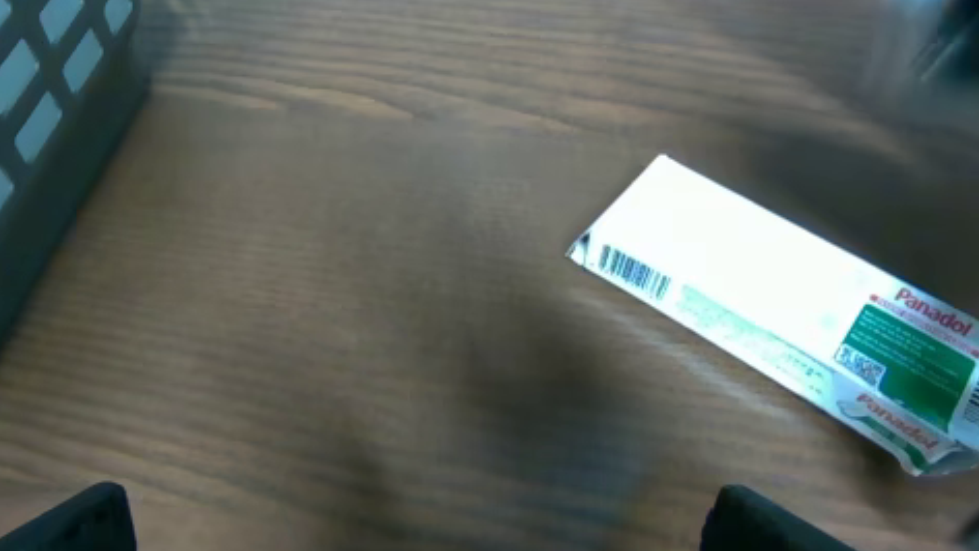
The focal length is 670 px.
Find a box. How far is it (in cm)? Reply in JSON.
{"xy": [893, 359], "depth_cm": 20.2}
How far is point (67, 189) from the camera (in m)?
0.261
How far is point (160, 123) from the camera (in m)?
0.302
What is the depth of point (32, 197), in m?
0.238
